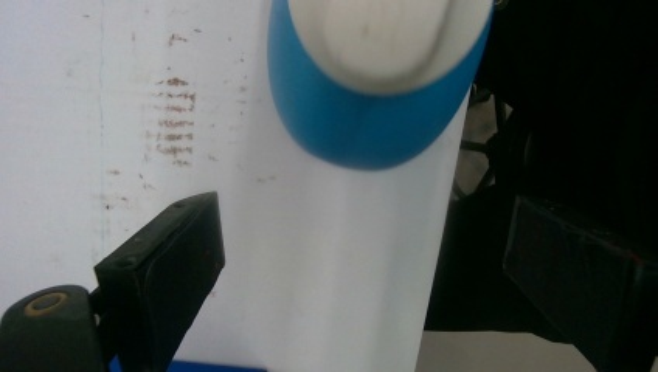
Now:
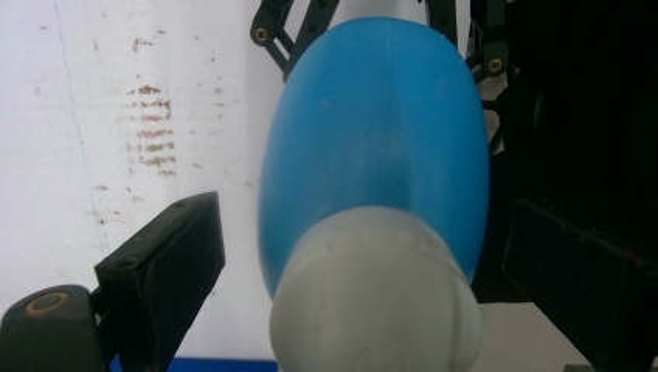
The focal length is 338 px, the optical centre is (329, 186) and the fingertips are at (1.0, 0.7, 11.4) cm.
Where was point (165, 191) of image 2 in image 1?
[177, 180]
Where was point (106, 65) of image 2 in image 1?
[140, 56]
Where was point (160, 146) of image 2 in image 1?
[179, 136]
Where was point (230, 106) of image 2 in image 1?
[252, 104]
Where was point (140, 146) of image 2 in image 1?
[159, 134]
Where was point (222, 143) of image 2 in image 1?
[240, 138]
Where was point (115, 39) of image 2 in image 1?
[153, 33]
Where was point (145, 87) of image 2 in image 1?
[173, 79]
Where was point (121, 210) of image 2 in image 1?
[130, 196]
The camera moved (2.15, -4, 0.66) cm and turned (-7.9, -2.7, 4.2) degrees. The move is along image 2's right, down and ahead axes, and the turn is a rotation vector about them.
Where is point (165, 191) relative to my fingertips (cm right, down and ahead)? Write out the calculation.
Match in image 1: (177, 180)
Lens distortion: small
Without the rotation = (177, 180) rotated by (7.9, 2.7, -4.2) degrees = (193, 144)
Shift in y = 144 - 191 = -47 px
Pixels from centre = 144 - 186 = -42 px
Depth = (focal length × move down - pixels from centre × move ahead) / shift = (338 × (-4) - (-42) × 0.66) / (-47) = (-1352 - (-27.72)) / (-47) = -1324.28 / (-47) = 28.2 cm
Right of the camera = (x - centre x) × depth / focal length = (165 - 329) × 28.2 / 338 = -13.7 cm
Down from the camera = (y - centre y) × depth / focal length = (191 - 186) × 28.2 / 338 = 0.4 cm
Offset = (right, down, depth) - fingertips = (-13.7, 0.4, 28.2) - (1.0, 0.7, 11.4) = (-14.7, -0.3, 16.8) cm
Between the fingers? no
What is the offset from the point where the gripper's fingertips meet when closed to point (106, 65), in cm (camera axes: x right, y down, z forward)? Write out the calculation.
Match in image 1: (140, 56)
Lens distortion: small
Without the rotation = (140, 56) rotated by (7.9, 2.7, -4.2) degrees = (139, 18)
Shift in y = 18 - 65 = -47 px
Pixels from centre = 18 - 186 = -168 px
Depth = (focal length × move down - pixels from centre × move ahead) / shift = (338 × (-4) - (-168) × 0.66) / (-47) = (-1352 - (-110.88)) / (-47) = -1241.12 / (-47) = 26.4 cm
Right of the camera ≈ -17.6 cm
Down from the camera ≈ -9.6 cm
Offset = (right, down, depth) - fingertips = (-17.6, -9.6, 26.4) - (1.0, 0.7, 11.4) = (-18.6, -10.3, 15.0) cm
Between the fingers? no
